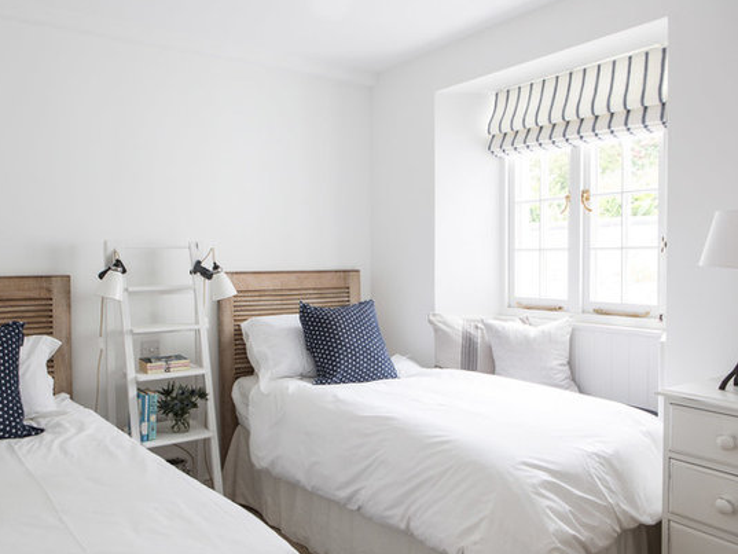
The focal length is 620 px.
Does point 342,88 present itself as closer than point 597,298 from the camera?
No

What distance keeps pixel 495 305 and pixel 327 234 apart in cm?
116

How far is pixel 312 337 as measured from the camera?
321 cm

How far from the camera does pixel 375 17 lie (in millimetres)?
3185

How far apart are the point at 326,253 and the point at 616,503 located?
7.97 feet

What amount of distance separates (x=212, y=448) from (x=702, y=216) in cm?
247

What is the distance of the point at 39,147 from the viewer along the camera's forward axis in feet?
9.84

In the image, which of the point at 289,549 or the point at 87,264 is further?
the point at 87,264

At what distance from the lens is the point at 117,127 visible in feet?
10.6

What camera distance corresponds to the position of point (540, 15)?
3132 millimetres

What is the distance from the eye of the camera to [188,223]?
136 inches

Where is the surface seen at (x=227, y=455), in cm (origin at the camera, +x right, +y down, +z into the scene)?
(-80, 100, 346)

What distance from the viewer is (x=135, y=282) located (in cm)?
329

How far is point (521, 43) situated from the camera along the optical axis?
3239 mm

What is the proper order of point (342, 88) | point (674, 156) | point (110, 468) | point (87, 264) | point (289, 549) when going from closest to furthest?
point (289, 549)
point (110, 468)
point (674, 156)
point (87, 264)
point (342, 88)

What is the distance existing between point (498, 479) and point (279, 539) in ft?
2.46

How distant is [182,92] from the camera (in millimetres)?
3435

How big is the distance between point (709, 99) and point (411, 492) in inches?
75.0

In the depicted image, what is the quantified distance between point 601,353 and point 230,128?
94.7 inches

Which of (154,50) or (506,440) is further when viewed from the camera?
(154,50)

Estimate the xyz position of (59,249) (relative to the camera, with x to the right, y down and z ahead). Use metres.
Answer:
(-1.54, -0.14, 3.05)

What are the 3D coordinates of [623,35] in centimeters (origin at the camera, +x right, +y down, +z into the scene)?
(114, -109, 284)

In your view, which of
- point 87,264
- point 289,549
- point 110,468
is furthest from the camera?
point 87,264
